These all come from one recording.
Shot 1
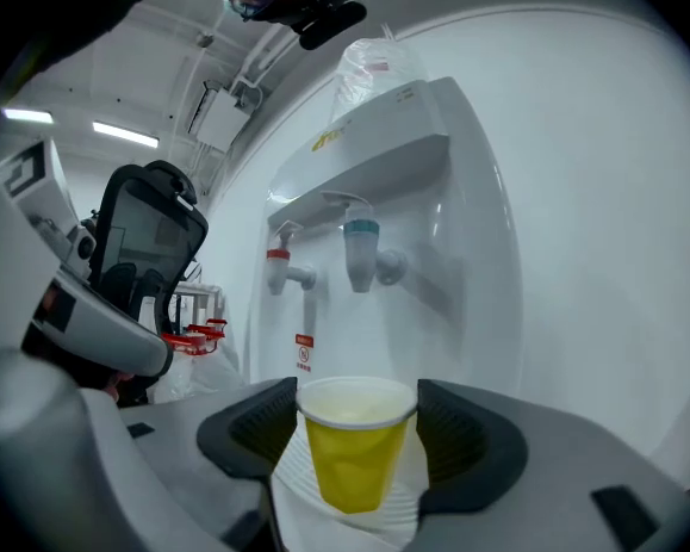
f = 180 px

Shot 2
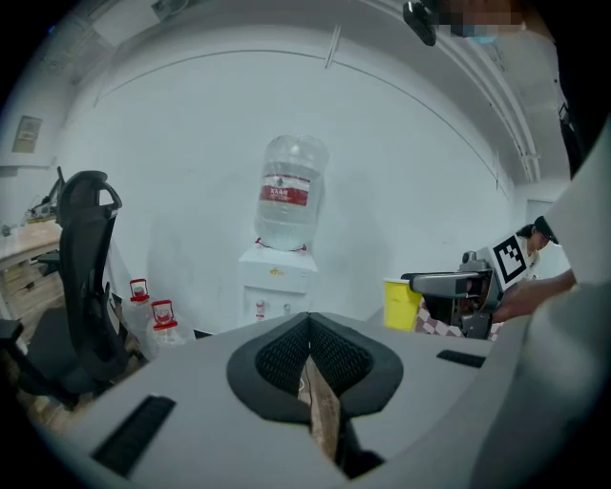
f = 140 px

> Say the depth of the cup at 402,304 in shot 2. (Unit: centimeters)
18.0
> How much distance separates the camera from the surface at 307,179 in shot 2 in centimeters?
49.2
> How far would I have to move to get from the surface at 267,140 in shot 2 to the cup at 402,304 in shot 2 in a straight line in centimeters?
83.5
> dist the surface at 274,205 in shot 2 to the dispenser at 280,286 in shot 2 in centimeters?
28.8
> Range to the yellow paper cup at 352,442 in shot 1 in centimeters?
6.1
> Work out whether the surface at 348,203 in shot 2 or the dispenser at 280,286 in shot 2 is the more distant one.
surface at 348,203 in shot 2
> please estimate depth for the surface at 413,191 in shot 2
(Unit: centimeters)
79.4
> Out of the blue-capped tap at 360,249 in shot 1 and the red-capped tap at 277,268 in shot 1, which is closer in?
blue-capped tap
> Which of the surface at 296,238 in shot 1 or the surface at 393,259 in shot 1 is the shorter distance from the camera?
surface at 393,259 in shot 1
